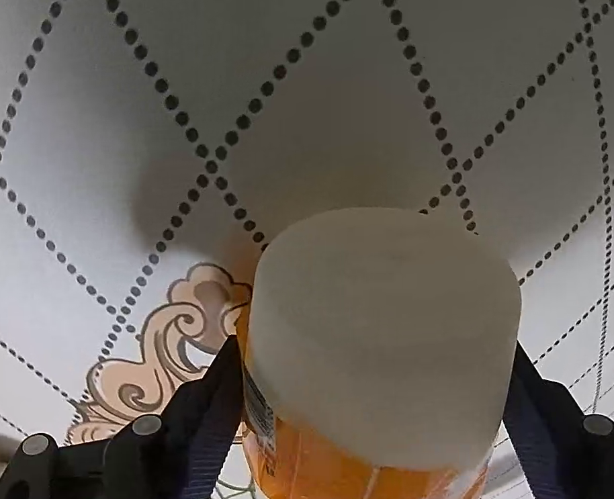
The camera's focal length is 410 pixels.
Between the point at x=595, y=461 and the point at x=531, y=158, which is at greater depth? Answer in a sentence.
As for the point at x=595, y=461 and the point at x=531, y=158, the farther away is the point at x=531, y=158.
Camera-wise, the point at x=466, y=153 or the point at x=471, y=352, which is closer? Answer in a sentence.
Weighing the point at x=466, y=153 against the point at x=471, y=352 for camera distance, the nearer is the point at x=471, y=352.
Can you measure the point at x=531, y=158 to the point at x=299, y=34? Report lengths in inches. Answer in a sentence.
The Euclidean distance from the point at x=531, y=158 to the point at x=299, y=34 measures 2.9 in.
